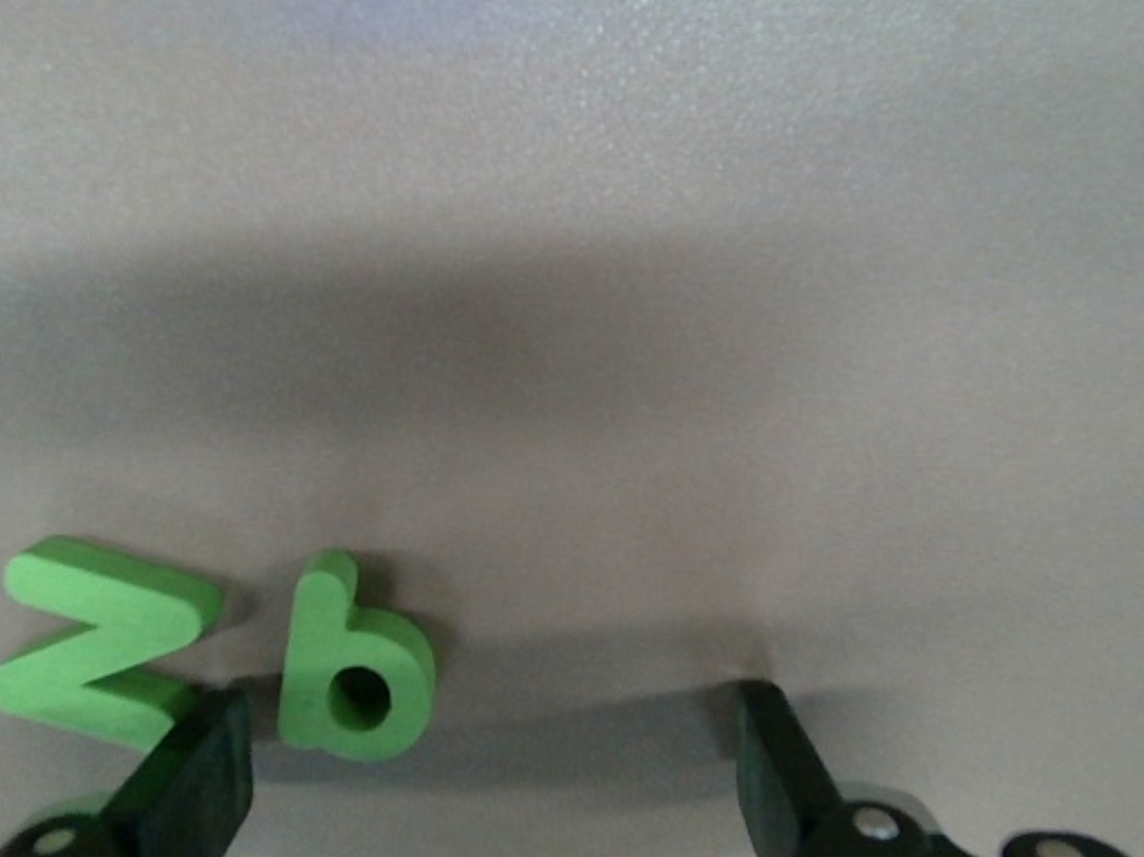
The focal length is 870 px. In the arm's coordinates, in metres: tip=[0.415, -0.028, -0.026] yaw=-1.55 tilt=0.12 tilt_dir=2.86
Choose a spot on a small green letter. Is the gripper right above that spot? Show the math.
Small green letter: pixel (359, 667)
Going straight down, the gripper lands at: (493, 705)
Gap right in the image: about -0.022 m
Gap up in the image: about 0.016 m
Image right, in the arm's axes = (cos(yaw), sin(yaw)) = (cos(-1.55), sin(-1.55)) = (0.021, -1.000)
Image up, in the arm's axes = (-sin(yaw), cos(yaw)) = (1.000, 0.021)
Move = gap right * image right + gap up * image up = -0.022 * (0.021, -1.000) + 0.016 * (1.000, 0.021) = (0.016, 0.022) m
Target = tip + move = (0.415, -0.028) + (0.016, 0.022) = (0.431, -0.006) m
Length of the move = sqrt(0.016^2 + 0.022^2) = 0.027 m
Lined up (within 0.02 m)? 0.027 >= 0.02, so no
